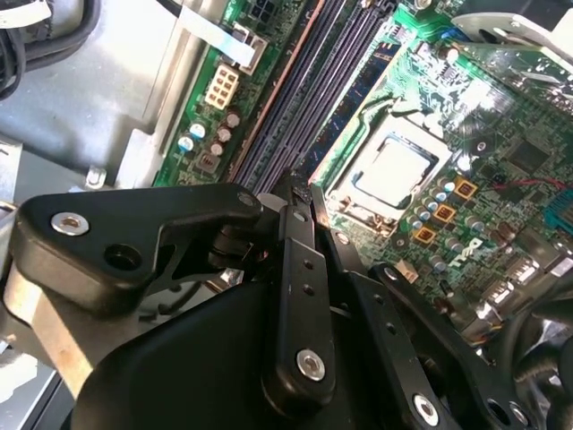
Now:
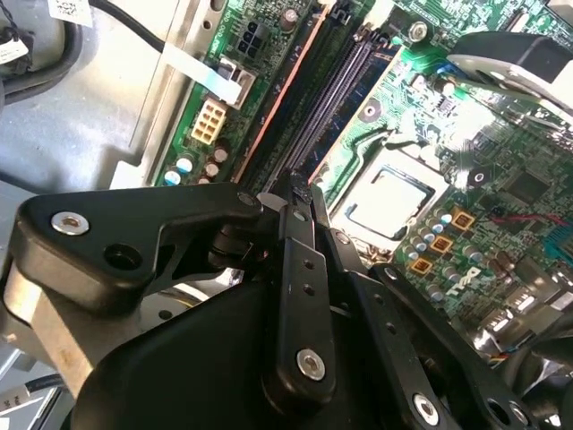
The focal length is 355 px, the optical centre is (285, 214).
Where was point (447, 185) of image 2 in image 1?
[450, 154]
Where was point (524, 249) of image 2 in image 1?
[524, 220]
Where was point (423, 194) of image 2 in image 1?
[427, 163]
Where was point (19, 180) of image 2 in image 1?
[36, 149]
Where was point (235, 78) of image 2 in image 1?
[248, 42]
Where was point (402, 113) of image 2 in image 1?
[407, 81]
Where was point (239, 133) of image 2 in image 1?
[250, 100]
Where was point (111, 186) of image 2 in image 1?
[124, 157]
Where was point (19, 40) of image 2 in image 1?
[43, 1]
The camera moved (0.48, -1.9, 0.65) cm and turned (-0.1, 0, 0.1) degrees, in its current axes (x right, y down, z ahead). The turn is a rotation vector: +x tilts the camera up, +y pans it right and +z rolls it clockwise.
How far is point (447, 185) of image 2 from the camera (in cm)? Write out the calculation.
Same point in image 1: (450, 154)
Lens distortion: small
Corrected for the turn = (450, 154) rotated by (0.1, 0, -0.1) degrees = (450, 153)
Disparity in y = 153 − 185 = -32 px
Pixels from centre = 153 − 214 = -61 px
Depth = (focal length × move down − pixels from centre × move ahead) / disparity = (355 × (-1.9) − (-61) × 0.65) / (-32) = (-674.5 − (-39.65)) / (-32) = -634.85 / (-32) = 19.8 cm
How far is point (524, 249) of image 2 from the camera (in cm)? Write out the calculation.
Same point in image 1: (524, 220)
Lens distortion: small
Corrected for the turn = (524, 220) rotated by (0.1, 0, -0.1) degrees = (524, 219)
Disparity in y = 219 − 249 = -30 px
Pixels from centre = 219 − 214 = 5 px
Depth = (focal length × move down − pixels from centre × move ahead) / disparity = (355 × (-1.9) − 5 × 0.65) / (-30) = (-674.5 − 3.25) / (-30) = -677.75 / (-30) = 22.6 cm
